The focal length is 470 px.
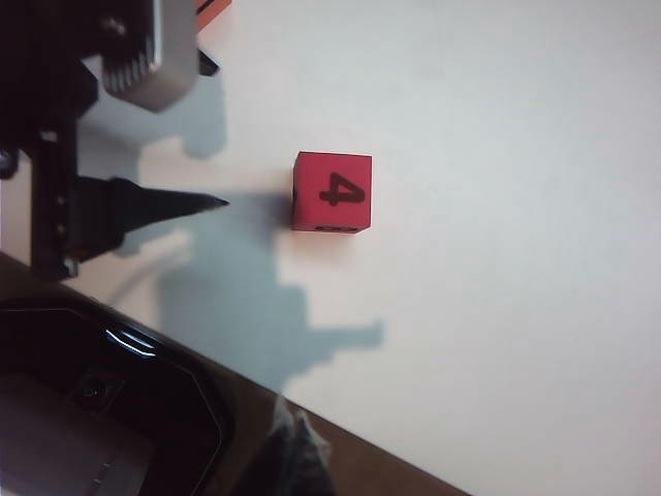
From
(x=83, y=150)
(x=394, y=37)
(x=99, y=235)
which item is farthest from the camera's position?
(x=394, y=37)

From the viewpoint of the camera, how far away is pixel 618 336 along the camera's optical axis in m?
0.407

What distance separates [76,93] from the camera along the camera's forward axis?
7.78 inches

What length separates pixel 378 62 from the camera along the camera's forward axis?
1.258ft

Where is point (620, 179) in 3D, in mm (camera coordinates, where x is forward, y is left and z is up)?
(416, -250, 59)

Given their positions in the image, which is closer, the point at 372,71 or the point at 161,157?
the point at 161,157

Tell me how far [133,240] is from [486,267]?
0.276 m

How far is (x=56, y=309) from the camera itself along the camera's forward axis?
0.912m

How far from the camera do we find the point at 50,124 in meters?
0.189

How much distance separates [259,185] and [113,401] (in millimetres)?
760

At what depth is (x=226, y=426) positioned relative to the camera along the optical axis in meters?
1.040

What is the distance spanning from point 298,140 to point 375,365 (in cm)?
18.6

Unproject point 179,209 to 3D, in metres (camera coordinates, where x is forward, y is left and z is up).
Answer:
(0.234, 0.078, 0.018)

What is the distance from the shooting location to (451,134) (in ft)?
1.282

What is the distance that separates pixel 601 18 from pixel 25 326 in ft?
3.347

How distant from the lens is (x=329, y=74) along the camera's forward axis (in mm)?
376

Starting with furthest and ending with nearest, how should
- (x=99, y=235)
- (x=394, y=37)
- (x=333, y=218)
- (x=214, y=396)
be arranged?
(x=214, y=396)
(x=394, y=37)
(x=333, y=218)
(x=99, y=235)

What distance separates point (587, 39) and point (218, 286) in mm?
384

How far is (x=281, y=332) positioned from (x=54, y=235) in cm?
19.3

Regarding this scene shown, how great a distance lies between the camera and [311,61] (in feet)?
1.226

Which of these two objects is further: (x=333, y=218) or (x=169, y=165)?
(x=169, y=165)

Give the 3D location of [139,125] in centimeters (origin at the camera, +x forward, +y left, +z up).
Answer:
(34.7, 14.5, 8.9)

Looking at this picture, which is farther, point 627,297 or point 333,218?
point 627,297
